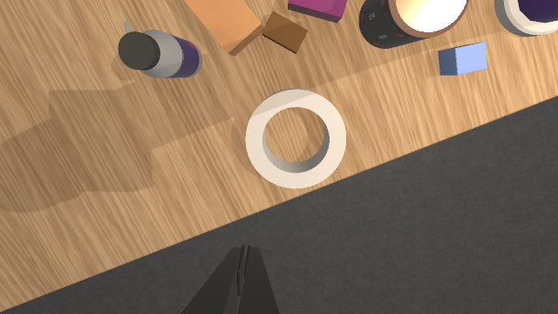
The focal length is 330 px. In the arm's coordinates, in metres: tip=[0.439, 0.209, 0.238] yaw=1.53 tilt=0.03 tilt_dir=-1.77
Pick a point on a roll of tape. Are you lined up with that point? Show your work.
Roll of tape: at (306, 167)
Going straight down, the gripper lands at: (274, 127)
Offset right in the picture ≈ 0.040 m
Offset up in the picture ≈ -0.043 m
Picture right, in the arm's axes = (cos(yaw), sin(yaw)) = (cos(1.53), sin(1.53)) = (0.041, 0.999)
Picture up, in the arm's axes = (-sin(yaw), cos(yaw)) = (-0.999, 0.041)
Move = offset right × picture right + offset up × picture up = 0.040 × (0.041, 0.999) + (-0.043) × (-0.999, 0.041) = (0.045, 0.038) m
Goal = tip + move = (0.439, 0.209) + (0.045, 0.038) = (0.484, 0.247) m
Distance to move = √(0.045² + 0.038²) = 0.059 m
Lined up (within 0.02 m)? 0.059 ≥ 0.02, so no
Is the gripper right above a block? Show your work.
Block: at (284, 32)
Going straight down, the gripper lands at: (274, 127)
Offset right in the picture ≈ 0.012 m
Offset up in the picture ≈ 0.110 m
Picture right, in the arm's axes = (cos(yaw), sin(yaw)) = (cos(1.53), sin(1.53)) = (0.041, 0.999)
Picture up, in the arm's axes = (-sin(yaw), cos(yaw)) = (-0.999, 0.041)
Move = offset right × picture right + offset up × picture up = 0.012 × (0.041, 0.999) + 0.110 × (-0.999, 0.041) = (-0.109, 0.016) m
Goal = tip + move = (0.439, 0.209) + (-0.109, 0.016) = (0.330, 0.225) m
Distance to move = √((-0.109)² + 0.016²) = 0.110 m
Lined up (within 0.02 m)? 0.110 ≥ 0.02, so no
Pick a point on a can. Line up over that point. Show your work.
Can: at (407, 20)
Going straight down, the gripper lands at: (274, 127)
Offset right in the picture ≈ 0.113 m
Offset up in the picture ≈ 0.108 m
Picture right, in the arm's axes = (cos(yaw), sin(yaw)) = (cos(1.53), sin(1.53)) = (0.041, 0.999)
Picture up, in the arm's axes = (-sin(yaw), cos(yaw)) = (-0.999, 0.041)
Move = offset right × picture right + offset up × picture up = 0.113 × (0.041, 0.999) + 0.108 × (-0.999, 0.041) = (-0.103, 0.117) m
Goal = tip + move = (0.439, 0.209) + (-0.103, 0.117) = (0.336, 0.326) m
Distance to move = √((-0.103)² + 0.117²) = 0.156 m
Lined up before the move (within 0.02 m)? 0.156 ≥ 0.02, so no
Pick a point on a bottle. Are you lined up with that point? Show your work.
Bottle: at (159, 54)
Going straight down, the gripper lands at: (274, 127)
Offset right in the picture ≈ -0.094 m
Offset up in the picture ≈ 0.079 m
Picture right, in the arm's axes = (cos(yaw), sin(yaw)) = (cos(1.53), sin(1.53)) = (0.041, 0.999)
Picture up, in the arm's axes = (-sin(yaw), cos(yaw)) = (-0.999, 0.041)
Move = offset right × picture right + offset up × picture up = -0.094 × (0.041, 0.999) + 0.079 × (-0.999, 0.041) = (-0.083, -0.091) m
Goal = tip + move = (0.439, 0.209) + (-0.083, -0.091) = (0.356, 0.118) m
Distance to move = √((-0.083)² + (-0.091)²) = 0.123 m
Lined up (within 0.02 m)? 0.123 ≥ 0.02, so no
